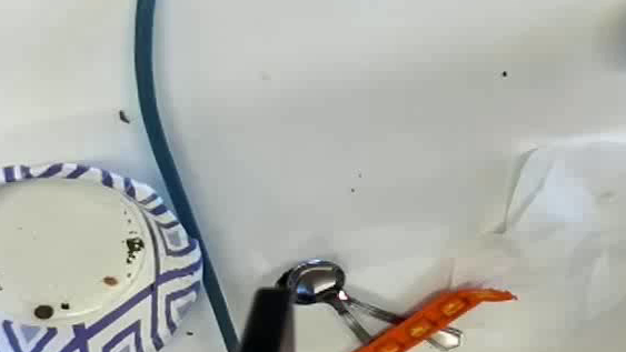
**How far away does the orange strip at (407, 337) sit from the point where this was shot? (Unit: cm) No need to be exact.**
55 cm

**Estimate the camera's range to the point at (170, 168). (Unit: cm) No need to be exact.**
44 cm

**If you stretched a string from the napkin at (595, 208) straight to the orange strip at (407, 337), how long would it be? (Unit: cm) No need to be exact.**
15 cm

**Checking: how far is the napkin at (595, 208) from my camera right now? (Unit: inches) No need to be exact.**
21 in

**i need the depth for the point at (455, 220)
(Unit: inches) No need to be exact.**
21 in

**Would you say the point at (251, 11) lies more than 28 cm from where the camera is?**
Yes

